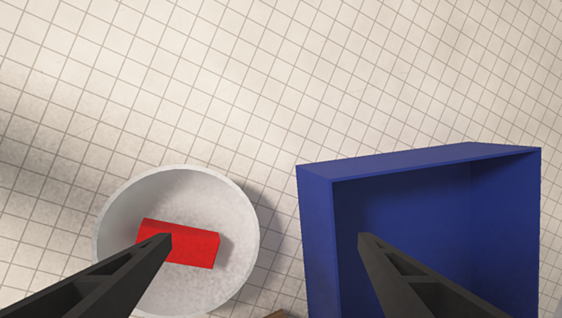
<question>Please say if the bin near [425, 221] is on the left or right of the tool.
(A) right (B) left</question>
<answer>A</answer>
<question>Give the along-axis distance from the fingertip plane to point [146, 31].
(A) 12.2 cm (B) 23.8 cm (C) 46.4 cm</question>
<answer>A</answer>
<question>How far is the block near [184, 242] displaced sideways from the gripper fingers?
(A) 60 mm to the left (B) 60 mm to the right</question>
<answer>A</answer>
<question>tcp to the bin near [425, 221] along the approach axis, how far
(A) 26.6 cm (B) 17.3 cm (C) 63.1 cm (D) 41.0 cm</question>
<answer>B</answer>
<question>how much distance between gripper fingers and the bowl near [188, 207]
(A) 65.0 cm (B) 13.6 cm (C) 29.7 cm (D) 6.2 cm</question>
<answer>B</answer>
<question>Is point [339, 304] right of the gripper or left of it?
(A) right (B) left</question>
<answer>A</answer>
